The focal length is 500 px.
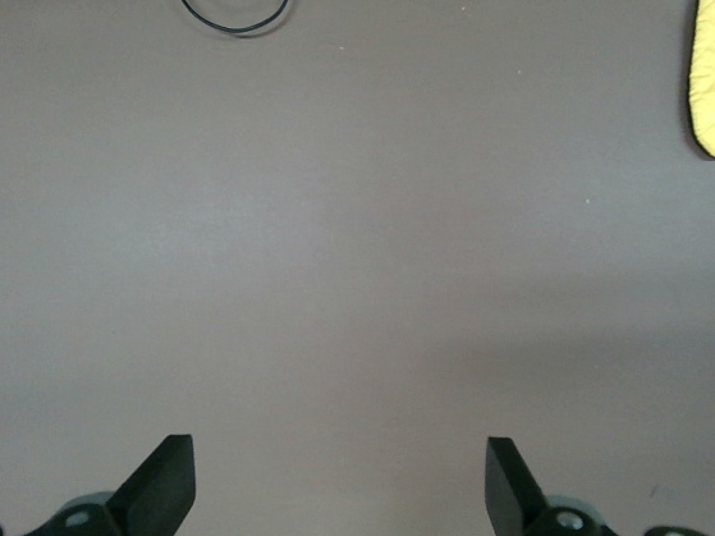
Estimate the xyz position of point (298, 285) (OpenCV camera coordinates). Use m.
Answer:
(-0.073, 0.023, 0.621)

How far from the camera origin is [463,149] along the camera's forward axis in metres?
0.606

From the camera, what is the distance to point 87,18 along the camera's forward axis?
0.626 metres

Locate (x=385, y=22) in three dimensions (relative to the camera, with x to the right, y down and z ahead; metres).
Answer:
(0.035, -0.299, 0.607)

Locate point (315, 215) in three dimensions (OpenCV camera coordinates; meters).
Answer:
(-0.052, -0.065, 0.618)

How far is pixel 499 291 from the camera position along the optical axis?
1.997 feet

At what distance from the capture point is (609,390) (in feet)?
1.988

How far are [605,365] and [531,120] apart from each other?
1.038 ft

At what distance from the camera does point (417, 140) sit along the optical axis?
60.9 cm

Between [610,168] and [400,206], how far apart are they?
26.1 cm

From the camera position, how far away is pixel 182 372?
2.076ft

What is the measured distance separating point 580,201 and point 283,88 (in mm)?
390

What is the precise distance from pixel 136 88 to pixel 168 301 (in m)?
0.267

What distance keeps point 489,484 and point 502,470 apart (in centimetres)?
2.1

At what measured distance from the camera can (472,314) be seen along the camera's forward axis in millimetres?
611

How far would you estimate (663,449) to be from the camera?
1.984ft

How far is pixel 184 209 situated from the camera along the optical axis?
24.66 inches

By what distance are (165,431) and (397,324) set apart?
32.8 cm
